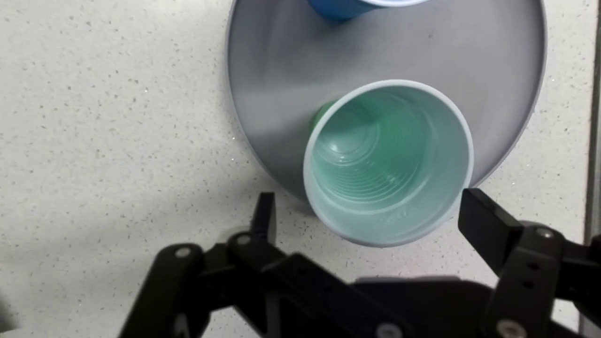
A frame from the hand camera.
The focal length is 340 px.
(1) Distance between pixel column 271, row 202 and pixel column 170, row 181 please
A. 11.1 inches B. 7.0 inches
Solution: B
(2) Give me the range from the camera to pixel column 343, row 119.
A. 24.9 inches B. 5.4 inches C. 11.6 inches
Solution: C
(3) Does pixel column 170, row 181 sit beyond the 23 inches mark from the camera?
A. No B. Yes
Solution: A
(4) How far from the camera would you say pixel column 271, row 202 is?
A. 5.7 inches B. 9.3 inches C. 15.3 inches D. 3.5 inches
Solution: A
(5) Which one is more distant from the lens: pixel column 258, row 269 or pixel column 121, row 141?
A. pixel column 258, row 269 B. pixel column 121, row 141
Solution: B
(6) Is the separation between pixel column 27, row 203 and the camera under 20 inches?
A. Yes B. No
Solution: A
